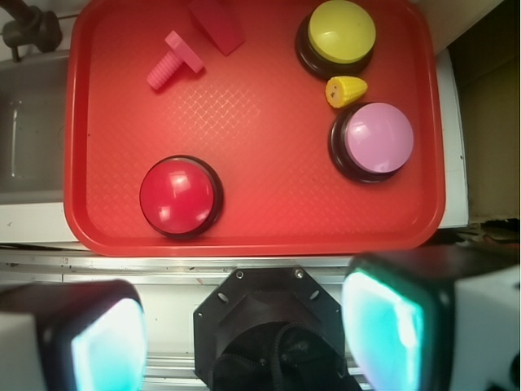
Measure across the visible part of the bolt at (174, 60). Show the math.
Actual size: about 5.7 cm
Edge pixels: (150, 83), (189, 47)
Size in pixels = sqrt((189 - 150)^2 + (83 - 47)^2) = 53 px
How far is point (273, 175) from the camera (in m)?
0.29
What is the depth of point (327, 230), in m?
0.29
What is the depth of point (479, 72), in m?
0.29
